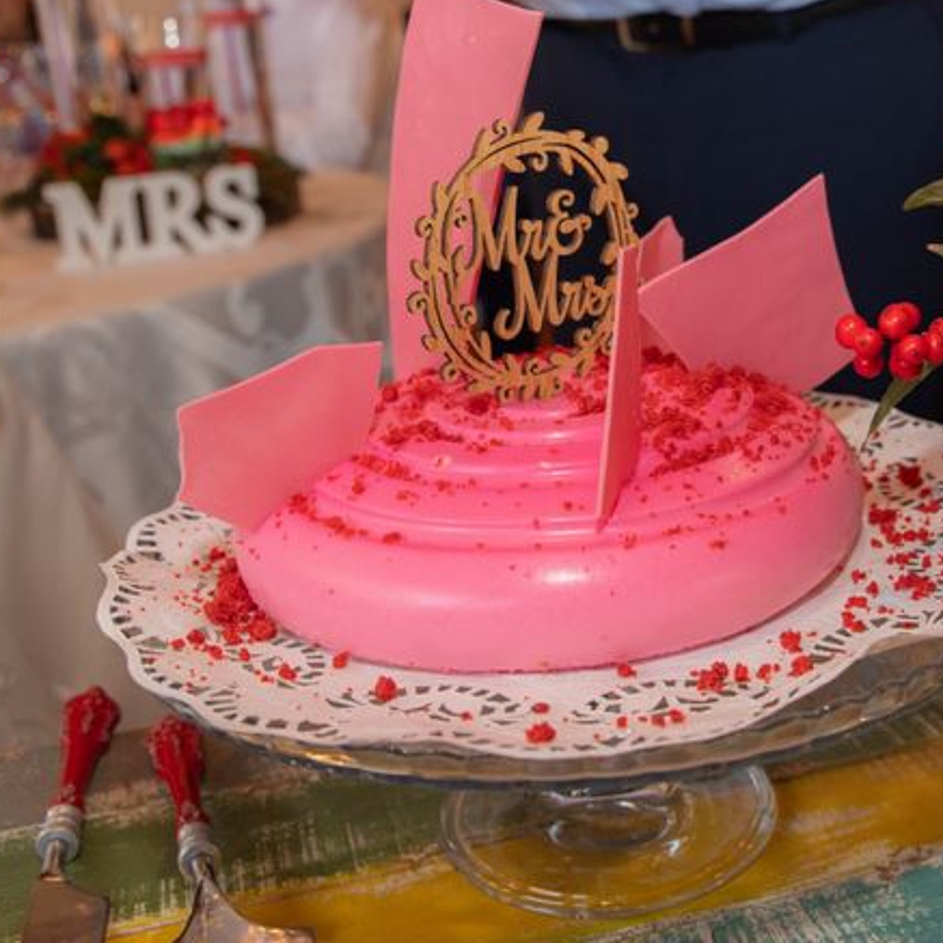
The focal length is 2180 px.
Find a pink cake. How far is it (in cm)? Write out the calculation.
Position in the image: (536, 542)
Edge pixels: (242, 568), (859, 486)
Span in pixels = sqrt((859 - 242)^2 + (568 - 486)^2) = 622 px
True span: about 21.9 cm
Depth = focal length * true span / span in pixels = 2180 * 21.9 / 622 = 76.8 cm
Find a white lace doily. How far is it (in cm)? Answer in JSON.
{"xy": [875, 598], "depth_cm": 78.4}
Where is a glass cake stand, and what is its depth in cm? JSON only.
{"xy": [644, 790], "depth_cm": 83.1}
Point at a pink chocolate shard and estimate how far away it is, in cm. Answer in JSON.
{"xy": [443, 117], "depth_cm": 80.5}
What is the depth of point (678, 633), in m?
0.753
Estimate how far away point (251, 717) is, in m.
0.703
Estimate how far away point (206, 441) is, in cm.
75.2
